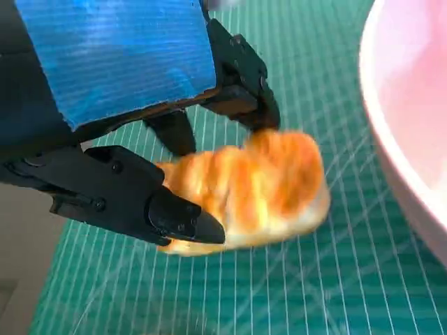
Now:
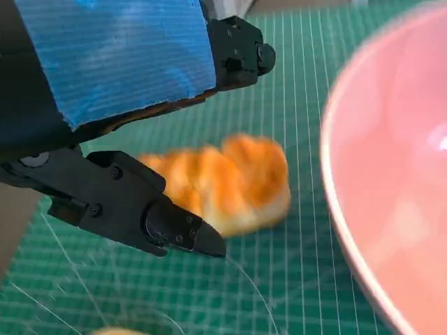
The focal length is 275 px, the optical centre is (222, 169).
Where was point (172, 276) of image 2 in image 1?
[208, 277]
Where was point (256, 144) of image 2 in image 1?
moved
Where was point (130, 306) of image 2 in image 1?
[169, 316]
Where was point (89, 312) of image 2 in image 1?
[127, 324]
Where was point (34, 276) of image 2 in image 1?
[71, 292]
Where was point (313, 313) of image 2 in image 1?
[376, 302]
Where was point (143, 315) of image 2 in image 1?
[183, 322]
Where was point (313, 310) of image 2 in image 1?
[376, 299]
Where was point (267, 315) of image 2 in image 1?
[320, 310]
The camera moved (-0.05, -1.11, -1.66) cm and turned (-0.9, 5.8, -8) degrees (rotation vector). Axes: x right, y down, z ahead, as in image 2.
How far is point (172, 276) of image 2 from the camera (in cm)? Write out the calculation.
Same point in image 1: (208, 277)
Lens distortion: small
Without the rotation = (208, 277) rotated by (0.9, -5.8, 8) degrees = (165, 268)
Shift in y = 268 − 276 = -8 px, too small to triangulate
Depth by eye ≈ 18.9 cm
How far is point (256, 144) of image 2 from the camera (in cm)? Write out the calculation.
Same point in image 1: it moved, so can't triangulate
Depth by eye ≈ 17.5 cm
